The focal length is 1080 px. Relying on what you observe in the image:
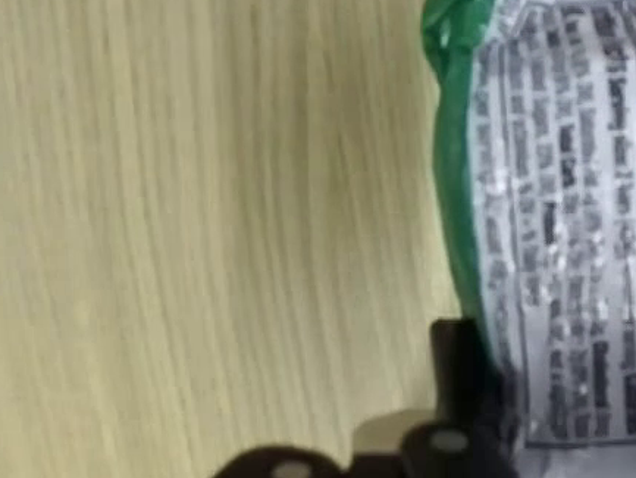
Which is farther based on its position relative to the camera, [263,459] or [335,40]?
[335,40]

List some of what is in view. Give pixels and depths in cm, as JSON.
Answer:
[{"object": "green-and-silver wrapped bar", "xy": [592, 152], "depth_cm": 13.9}]

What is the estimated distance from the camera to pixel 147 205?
0.25m

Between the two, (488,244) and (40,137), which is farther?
(40,137)

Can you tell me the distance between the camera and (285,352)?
261 millimetres

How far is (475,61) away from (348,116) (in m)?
0.10

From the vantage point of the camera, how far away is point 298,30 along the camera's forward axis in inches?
9.47

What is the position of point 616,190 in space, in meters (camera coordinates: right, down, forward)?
(0.039, -0.006, 0.139)

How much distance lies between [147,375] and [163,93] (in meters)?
0.07

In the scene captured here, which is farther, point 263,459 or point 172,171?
point 172,171

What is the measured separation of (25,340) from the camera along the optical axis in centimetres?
25.6

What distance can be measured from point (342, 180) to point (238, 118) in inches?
1.09

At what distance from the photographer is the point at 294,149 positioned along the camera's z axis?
0.814 ft

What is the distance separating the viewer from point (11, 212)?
247 millimetres

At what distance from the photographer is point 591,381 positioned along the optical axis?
144 millimetres

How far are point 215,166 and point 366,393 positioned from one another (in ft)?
0.22

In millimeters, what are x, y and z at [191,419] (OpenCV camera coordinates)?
(-31, 44, 265)

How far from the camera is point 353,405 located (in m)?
0.27
